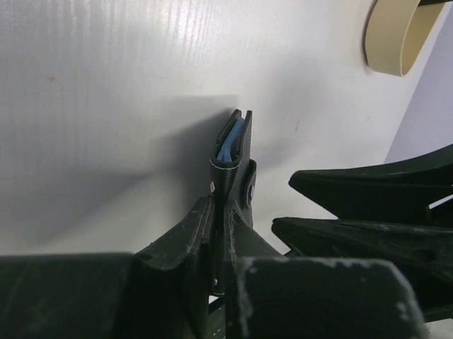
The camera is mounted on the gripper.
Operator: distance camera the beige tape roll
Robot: Roughly 281 millimeters
